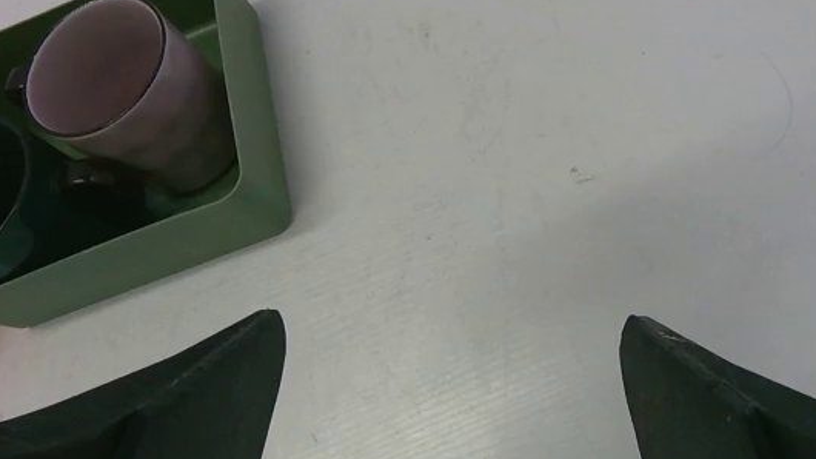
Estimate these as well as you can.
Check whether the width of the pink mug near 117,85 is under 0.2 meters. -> Yes.
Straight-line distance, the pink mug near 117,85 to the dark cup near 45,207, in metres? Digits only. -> 0.075
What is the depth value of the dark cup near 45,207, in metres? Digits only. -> 0.314
